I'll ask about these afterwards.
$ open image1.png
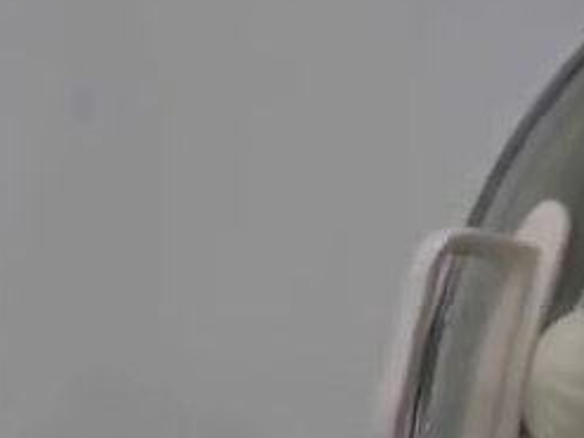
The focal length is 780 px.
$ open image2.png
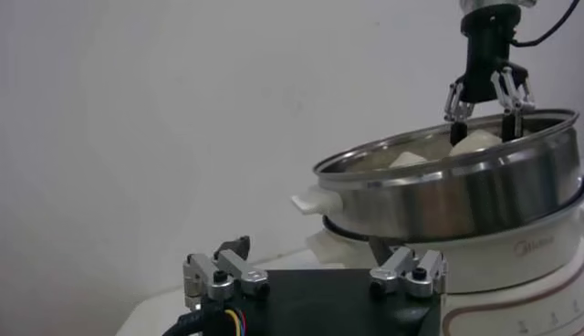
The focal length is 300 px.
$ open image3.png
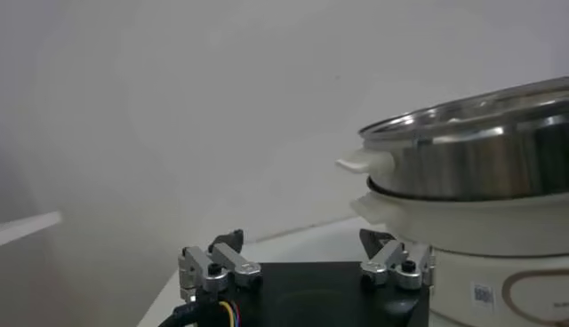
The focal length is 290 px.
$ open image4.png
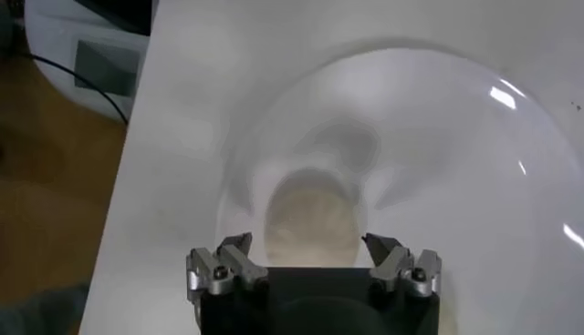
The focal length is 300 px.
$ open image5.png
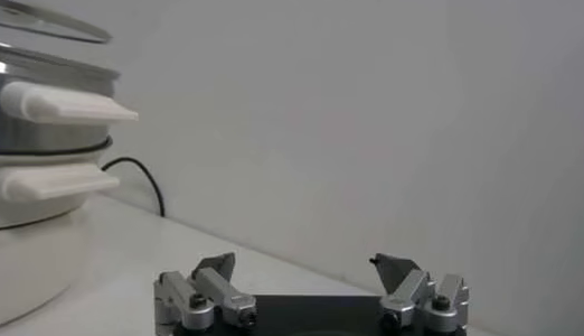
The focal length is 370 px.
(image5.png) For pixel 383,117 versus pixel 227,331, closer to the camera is pixel 227,331.
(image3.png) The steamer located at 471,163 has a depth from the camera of 25.1 cm.
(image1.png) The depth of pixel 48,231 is 56.9 cm.
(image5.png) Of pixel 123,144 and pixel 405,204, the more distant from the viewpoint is pixel 123,144.
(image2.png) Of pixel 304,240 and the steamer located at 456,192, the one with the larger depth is pixel 304,240.
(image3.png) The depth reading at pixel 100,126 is 62.6 cm.
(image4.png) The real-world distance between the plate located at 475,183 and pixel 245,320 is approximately 23.8 cm.
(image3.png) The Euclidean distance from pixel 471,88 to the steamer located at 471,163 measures 55.3 cm.
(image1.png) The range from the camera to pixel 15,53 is 58.7 cm.
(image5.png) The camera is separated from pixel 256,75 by 56.8 cm.
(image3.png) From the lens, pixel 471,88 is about 68.9 cm away.
